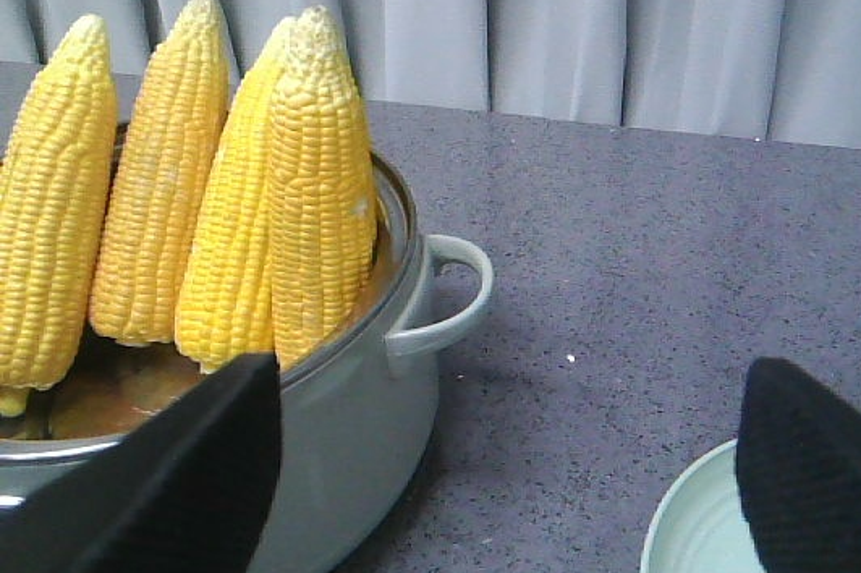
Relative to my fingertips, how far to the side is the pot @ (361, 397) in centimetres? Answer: Left 6 centimetres
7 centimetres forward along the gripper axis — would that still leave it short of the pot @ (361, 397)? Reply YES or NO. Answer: YES
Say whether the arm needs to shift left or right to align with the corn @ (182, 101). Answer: Left
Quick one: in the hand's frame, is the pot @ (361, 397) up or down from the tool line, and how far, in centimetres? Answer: Down 11 centimetres
